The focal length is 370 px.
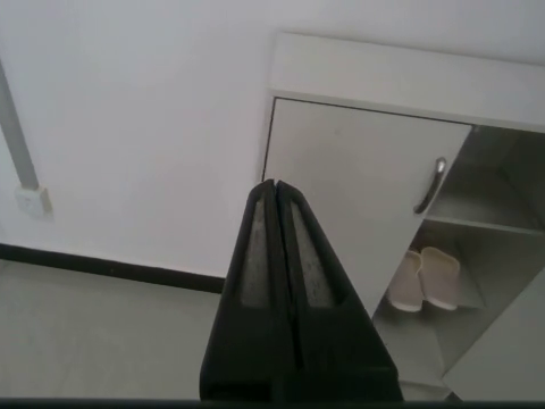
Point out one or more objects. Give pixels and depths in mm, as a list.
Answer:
- door handle (432, 185): 571 mm

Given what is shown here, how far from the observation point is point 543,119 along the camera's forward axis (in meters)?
0.526

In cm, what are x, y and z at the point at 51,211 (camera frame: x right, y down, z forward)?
(-65.7, 2.2, 106.6)

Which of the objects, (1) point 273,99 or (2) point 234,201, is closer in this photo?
(1) point 273,99

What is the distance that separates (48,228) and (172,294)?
43.5cm

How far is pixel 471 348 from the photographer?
0.866 meters

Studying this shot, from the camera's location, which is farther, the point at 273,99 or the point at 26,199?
the point at 26,199

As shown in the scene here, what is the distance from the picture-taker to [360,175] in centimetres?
57.1

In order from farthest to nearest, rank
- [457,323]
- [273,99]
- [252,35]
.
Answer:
[457,323] → [252,35] → [273,99]

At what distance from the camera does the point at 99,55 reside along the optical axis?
2.573 feet

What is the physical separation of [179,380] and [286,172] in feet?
2.464

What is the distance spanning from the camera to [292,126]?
52.0 centimetres

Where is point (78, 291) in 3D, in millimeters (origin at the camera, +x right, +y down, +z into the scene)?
(-625, 280, 1158)

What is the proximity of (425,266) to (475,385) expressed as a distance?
0.963ft

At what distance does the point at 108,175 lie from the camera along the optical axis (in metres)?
0.973

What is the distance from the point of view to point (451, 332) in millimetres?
985

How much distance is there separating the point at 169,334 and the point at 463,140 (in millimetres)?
941

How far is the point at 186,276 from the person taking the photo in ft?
3.901
